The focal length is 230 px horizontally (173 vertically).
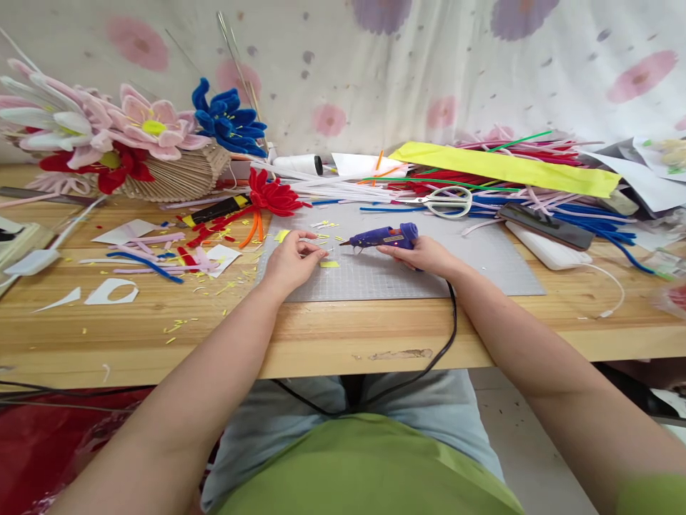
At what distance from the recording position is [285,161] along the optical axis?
0.494m

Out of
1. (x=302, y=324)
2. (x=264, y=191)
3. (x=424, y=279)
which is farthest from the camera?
(x=264, y=191)

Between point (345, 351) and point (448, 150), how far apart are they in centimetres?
55.6

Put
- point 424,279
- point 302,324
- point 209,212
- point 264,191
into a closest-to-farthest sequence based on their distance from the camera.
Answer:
point 302,324 → point 424,279 → point 264,191 → point 209,212

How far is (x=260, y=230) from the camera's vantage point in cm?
43.2

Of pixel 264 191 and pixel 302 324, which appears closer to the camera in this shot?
pixel 302 324

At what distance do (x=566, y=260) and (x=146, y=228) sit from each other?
741mm

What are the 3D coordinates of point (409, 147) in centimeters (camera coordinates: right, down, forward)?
(15.3, -33.7, 51.4)

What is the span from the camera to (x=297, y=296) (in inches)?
13.35

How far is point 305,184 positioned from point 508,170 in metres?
0.411

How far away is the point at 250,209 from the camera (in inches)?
18.18

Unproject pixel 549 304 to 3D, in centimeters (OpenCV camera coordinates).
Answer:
(31.9, 9.6, 33.3)

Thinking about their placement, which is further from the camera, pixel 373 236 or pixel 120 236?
pixel 120 236

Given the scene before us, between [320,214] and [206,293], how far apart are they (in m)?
0.268

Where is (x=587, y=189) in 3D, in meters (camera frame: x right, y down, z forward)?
(0.441, -0.162, 0.385)

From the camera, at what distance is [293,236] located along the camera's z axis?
1.065 feet

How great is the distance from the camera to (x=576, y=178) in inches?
15.33

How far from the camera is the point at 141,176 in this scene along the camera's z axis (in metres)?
0.366

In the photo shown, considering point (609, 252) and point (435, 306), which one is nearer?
point (435, 306)

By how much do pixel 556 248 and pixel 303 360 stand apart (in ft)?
1.522

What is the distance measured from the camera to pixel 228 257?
1.268ft

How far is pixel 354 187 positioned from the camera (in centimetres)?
49.3

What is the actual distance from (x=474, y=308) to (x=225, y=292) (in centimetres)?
34.9
